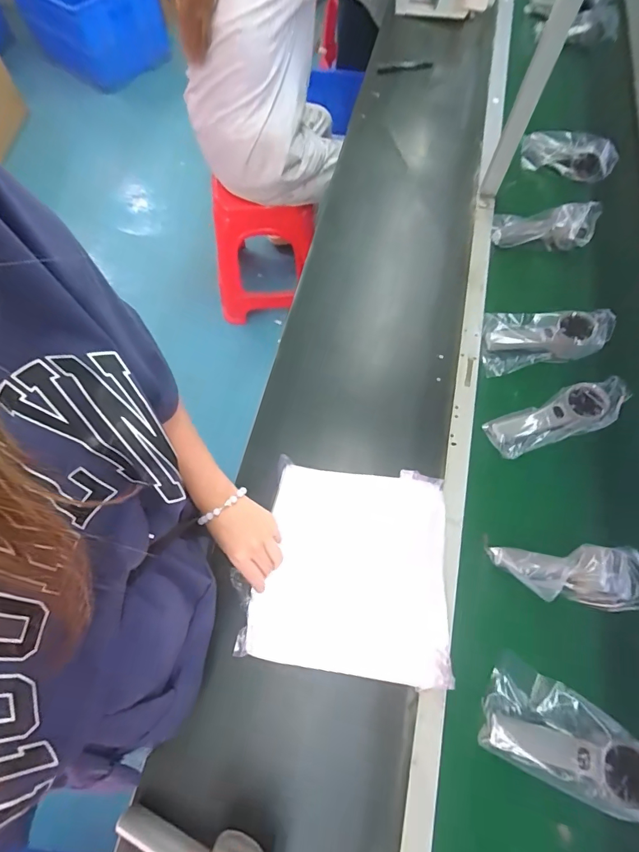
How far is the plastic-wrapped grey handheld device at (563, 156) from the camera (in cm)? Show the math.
Endpoints: (521, 142), (617, 161)
Physical span ≈ 20.5 cm
Span in the image = sqrt((617 - 521)^2 + (161 - 142)^2) = 98 px
Focal length ≈ 410 px
Distance from the camera = focal length * physical span / span in the image = 410 * 20.5 / 98 = 85.8 cm
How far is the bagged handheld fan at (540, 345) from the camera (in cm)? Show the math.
Endpoints: (481, 345), (609, 340)
Physical span ≈ 21.2 cm
Span in the image = sqrt((609 - 481)^2 + (345 - 340)^2) = 128 px
Distance from the camera = focal length * physical span / span in the image = 410 * 21.2 / 128 = 67.9 cm
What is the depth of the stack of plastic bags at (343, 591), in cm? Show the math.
Endpoints: (343, 473), (343, 675)
Physical span ≈ 27.6 cm
Span in the image = 675 - 473 = 202 px
Distance from the camera = focal length * physical span / span in the image = 410 * 27.6 / 202 = 56.0 cm
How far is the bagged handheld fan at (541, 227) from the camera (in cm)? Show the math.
Endpoints: (491, 232), (596, 225)
Physical span ≈ 20.0 cm
Span in the image = sqrt((596 - 491)^2 + (232 - 225)^2) = 105 px
Distance from the camera = focal length * physical span / span in the image = 410 * 20.0 / 105 = 78.1 cm
